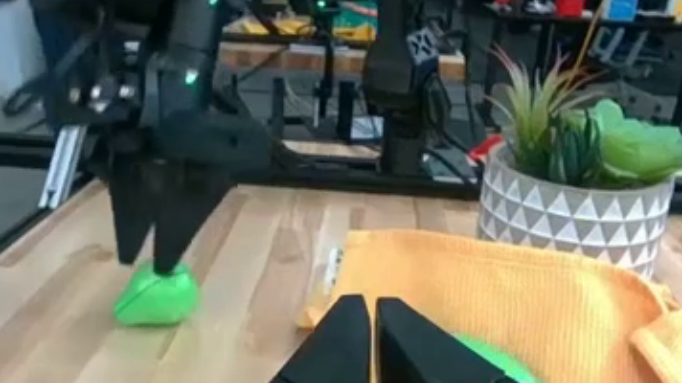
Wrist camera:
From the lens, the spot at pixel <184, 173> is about 398 mm away.
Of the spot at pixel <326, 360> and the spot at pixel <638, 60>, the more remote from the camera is the spot at pixel <638, 60>.
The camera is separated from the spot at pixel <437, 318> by 396 mm.
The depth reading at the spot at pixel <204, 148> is 371 mm.
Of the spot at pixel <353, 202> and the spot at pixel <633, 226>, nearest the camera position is the spot at pixel <633, 226>.
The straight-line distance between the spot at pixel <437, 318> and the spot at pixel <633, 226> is 144 mm.
